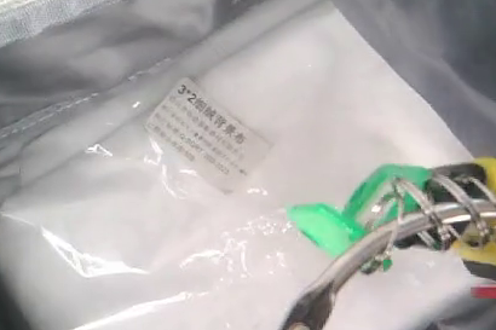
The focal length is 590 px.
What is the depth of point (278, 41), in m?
0.273
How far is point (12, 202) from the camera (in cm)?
26.6
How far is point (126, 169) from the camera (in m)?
0.268
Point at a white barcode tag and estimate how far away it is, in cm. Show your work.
Location: (189, 123)
Endpoints: (162, 101), (249, 172)
Apparent span = sqrt((249 - 162)**2 + (172 - 101)**2) = 112 px
Actual span ~ 5.0 cm
Depth = focal length * actual span / apparent span = 590 * 5.0 / 112 = 26.3 cm
